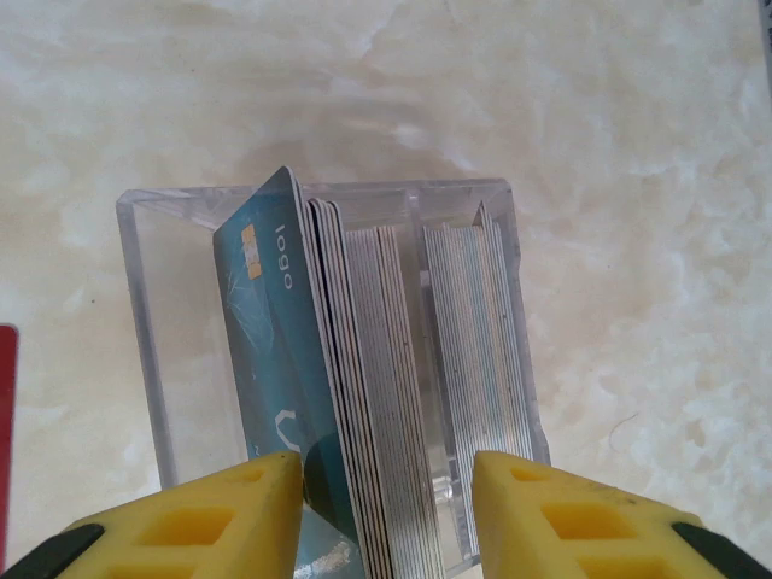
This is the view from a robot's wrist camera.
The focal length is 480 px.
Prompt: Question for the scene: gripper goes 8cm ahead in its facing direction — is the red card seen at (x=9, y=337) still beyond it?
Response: no

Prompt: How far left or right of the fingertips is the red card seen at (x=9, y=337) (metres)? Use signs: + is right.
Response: -0.11

